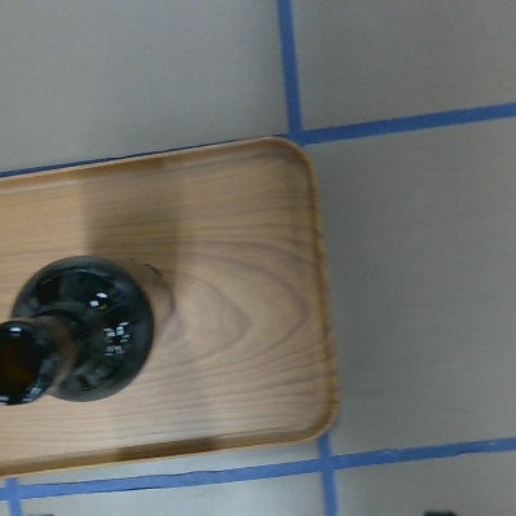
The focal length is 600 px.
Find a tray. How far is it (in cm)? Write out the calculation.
Location: (238, 374)
Edges: (99, 164), (141, 457)
Apparent span = √((141 − 99)² + (457 − 164)²) = 296 px
Real span ≈ 22.4 cm
Distance from the camera = focal length × real span / apparent span = 600 × 22.4 / 296 = 45.4 cm
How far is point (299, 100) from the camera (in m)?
0.43
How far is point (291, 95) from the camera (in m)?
0.43
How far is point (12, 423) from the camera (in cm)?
46.5
